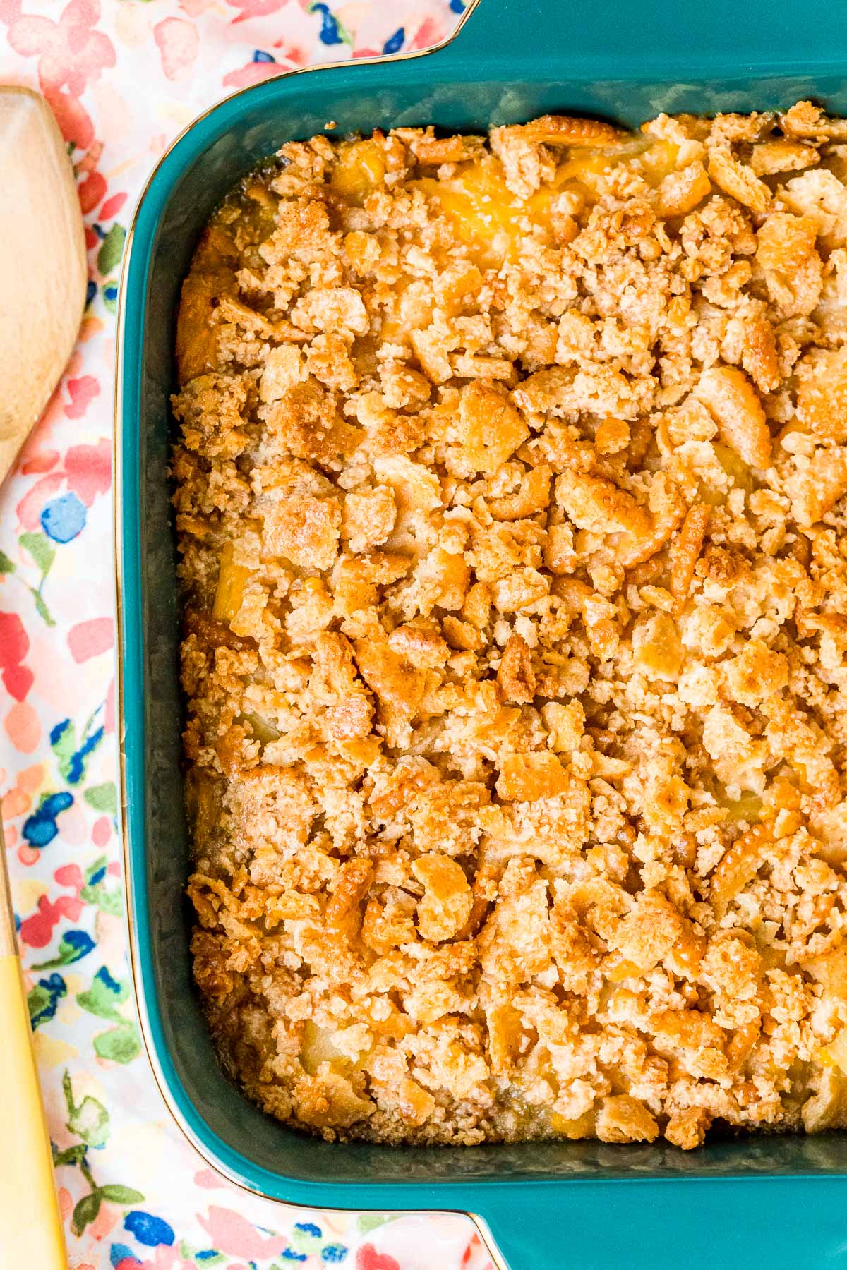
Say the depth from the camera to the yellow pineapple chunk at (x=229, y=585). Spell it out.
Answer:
Thirty-nine centimetres.
